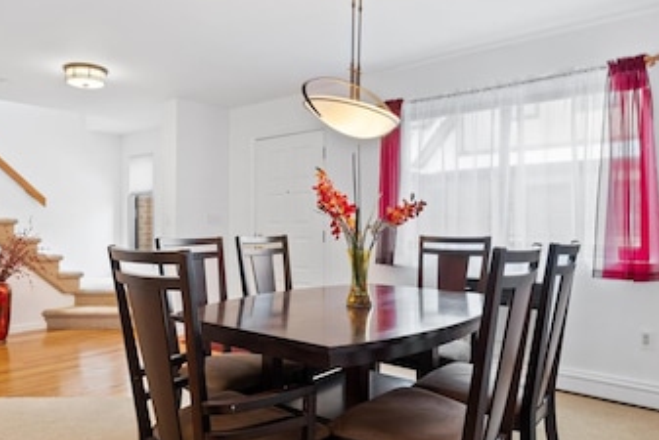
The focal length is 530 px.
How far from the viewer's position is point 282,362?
2.35 meters

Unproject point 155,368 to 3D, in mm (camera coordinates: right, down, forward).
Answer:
(-526, 444, 1520)

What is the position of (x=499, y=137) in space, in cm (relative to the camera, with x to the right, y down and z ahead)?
(120, -60, 408)

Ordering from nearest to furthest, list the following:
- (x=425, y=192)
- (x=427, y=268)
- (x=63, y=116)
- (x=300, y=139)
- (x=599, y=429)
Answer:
(x=599, y=429) → (x=427, y=268) → (x=425, y=192) → (x=300, y=139) → (x=63, y=116)

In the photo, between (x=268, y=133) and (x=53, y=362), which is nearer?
(x=53, y=362)

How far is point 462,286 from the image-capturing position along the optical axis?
334cm

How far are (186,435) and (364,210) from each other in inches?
135

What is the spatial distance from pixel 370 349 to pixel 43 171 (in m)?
6.87

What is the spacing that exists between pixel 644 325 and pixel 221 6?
10.8 feet

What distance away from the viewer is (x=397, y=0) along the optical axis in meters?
3.28

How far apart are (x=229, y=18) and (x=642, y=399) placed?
3540mm

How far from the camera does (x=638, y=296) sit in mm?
3638

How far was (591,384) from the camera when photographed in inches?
148

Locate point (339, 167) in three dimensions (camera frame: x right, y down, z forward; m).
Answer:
(0.06, -0.50, 5.08)

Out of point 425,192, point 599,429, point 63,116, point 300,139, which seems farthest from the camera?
point 63,116

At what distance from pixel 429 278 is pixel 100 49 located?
295cm

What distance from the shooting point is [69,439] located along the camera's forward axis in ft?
8.55

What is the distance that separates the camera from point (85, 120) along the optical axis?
7240mm

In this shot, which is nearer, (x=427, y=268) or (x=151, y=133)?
(x=427, y=268)

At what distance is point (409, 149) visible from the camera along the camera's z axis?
4516 mm

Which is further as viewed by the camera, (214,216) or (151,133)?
(151,133)

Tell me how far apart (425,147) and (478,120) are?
459 millimetres

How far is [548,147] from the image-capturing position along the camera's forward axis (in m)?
3.90
